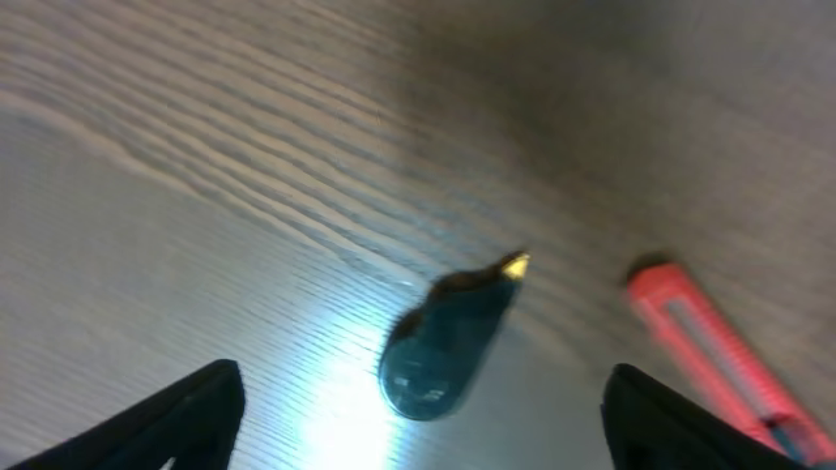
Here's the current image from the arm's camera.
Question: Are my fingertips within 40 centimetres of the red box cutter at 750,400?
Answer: yes

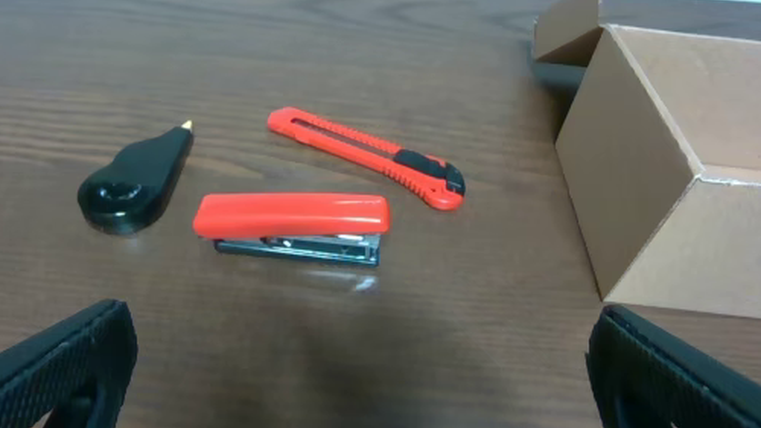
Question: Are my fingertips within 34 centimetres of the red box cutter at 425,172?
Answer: yes

